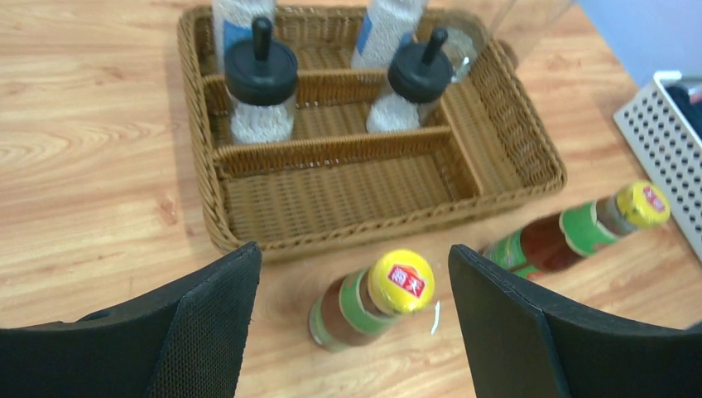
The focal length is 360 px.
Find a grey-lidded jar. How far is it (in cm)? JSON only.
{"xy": [259, 58], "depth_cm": 29.3}
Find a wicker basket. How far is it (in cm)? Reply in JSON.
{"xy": [339, 188], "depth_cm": 39.5}
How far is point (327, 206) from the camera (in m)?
0.382
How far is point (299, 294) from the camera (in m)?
0.345
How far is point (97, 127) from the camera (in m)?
0.365
